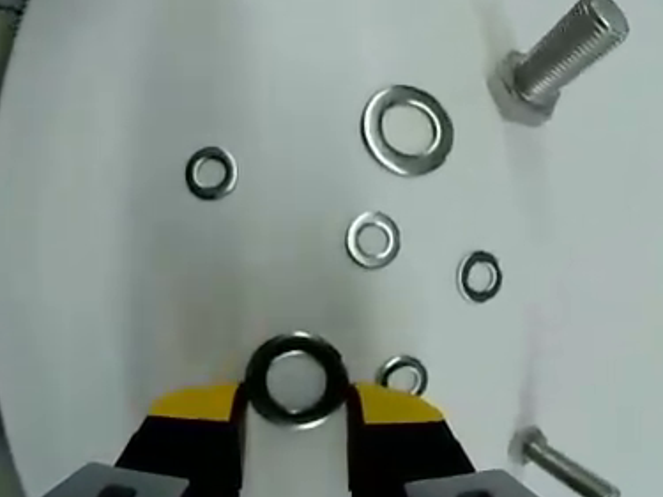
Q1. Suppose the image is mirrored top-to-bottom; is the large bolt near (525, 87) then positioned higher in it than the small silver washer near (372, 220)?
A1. no

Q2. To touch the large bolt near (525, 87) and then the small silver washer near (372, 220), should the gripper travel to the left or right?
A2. left

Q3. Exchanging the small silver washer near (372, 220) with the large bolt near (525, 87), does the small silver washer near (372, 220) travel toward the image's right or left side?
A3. right

